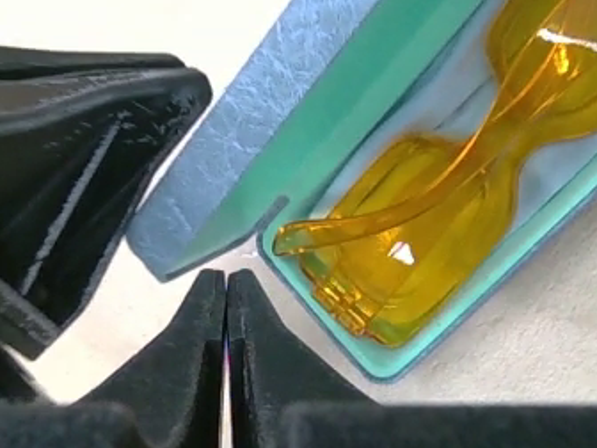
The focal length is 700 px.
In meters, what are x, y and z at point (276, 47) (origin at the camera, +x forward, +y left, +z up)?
(0.156, 0.005, 0.040)

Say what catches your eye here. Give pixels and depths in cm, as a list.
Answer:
- sunglasses [505,128]: 19.8 cm

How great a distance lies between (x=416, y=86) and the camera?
0.213 metres

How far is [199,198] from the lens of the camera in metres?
0.167

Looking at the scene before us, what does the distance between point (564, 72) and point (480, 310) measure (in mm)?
75

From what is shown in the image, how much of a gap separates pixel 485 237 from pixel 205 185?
92 mm

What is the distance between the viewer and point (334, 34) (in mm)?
151

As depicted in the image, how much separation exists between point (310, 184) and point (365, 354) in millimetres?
56

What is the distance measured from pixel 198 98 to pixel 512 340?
11.8cm

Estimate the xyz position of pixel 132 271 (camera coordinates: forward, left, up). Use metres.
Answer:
(0.284, 0.069, -0.019)

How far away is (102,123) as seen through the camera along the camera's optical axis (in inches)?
6.43

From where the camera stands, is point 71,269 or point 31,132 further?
point 71,269

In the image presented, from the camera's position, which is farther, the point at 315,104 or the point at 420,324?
the point at 420,324

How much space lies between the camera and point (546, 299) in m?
0.213

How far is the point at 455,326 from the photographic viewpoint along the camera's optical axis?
216mm

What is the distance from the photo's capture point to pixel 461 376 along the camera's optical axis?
225mm

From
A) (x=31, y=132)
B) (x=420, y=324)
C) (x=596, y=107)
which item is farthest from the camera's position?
(x=420, y=324)

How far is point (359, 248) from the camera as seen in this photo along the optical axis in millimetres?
219
